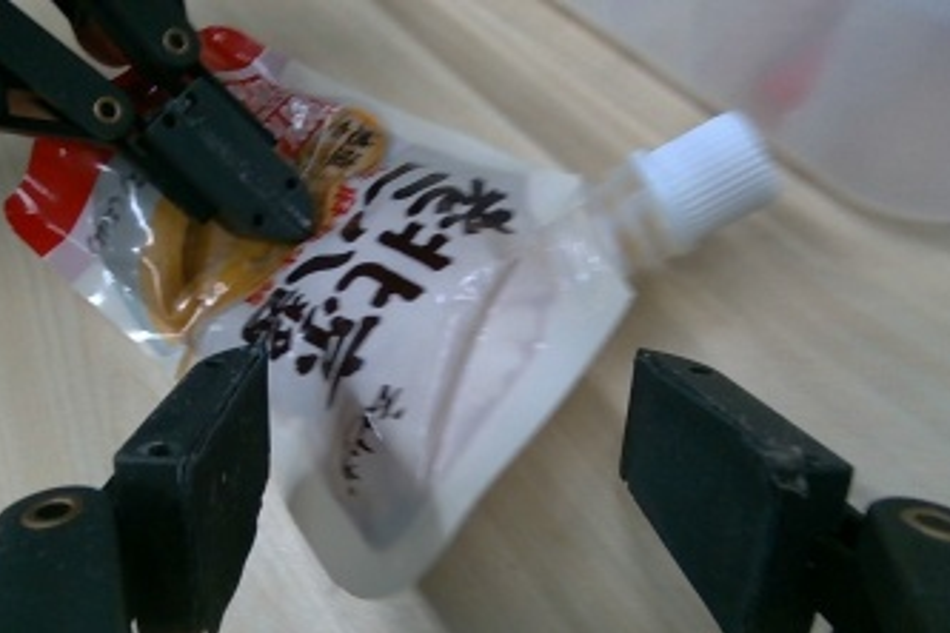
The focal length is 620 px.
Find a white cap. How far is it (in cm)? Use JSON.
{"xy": [708, 175], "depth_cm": 10.8}
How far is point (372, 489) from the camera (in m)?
0.103
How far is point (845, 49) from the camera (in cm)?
8.9
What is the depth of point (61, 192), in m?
0.144
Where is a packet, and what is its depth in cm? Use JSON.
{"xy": [435, 315], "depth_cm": 10.8}
